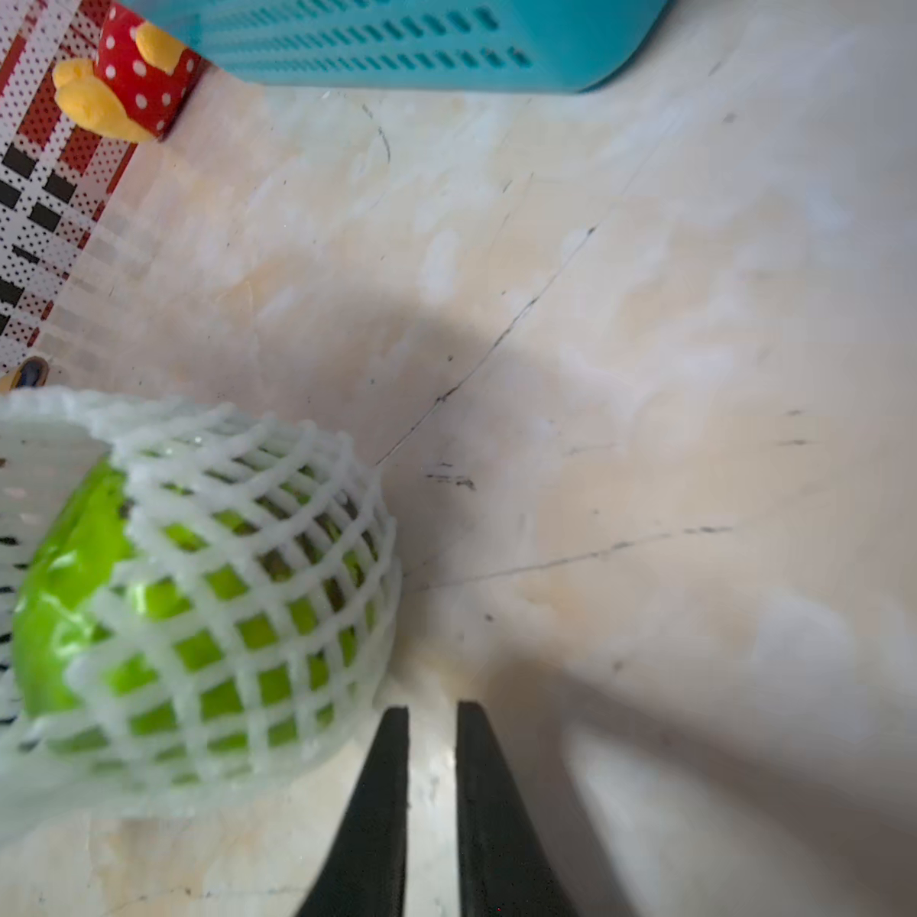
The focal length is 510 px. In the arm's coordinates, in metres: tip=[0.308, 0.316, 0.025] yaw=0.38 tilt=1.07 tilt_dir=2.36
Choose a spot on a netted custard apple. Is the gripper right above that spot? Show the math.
Netted custard apple: pixel (62, 604)
Spot straight below the gripper: (469, 743)
Offset right in the image ≈ -0.038 m
Offset up in the image ≈ 0.018 m
Image right, in the arm's axes = (cos(yaw), sin(yaw)) = (cos(0.38), sin(0.38)) = (0.929, 0.371)
Image up, in the arm's axes = (-sin(yaw), cos(yaw)) = (-0.371, 0.929)
Move = offset right × image right + offset up × image up = -0.038 × (0.929, 0.371) + 0.018 × (-0.371, 0.929) = (-0.042, 0.003) m
Target = tip + move = (0.308, 0.316) + (-0.042, 0.003) = (0.266, 0.319) m
Length of the move = √((-0.042)² + 0.003²) = 0.042 m
Lined up (within 0.02 m)? 0.042 ≥ 0.02, so no
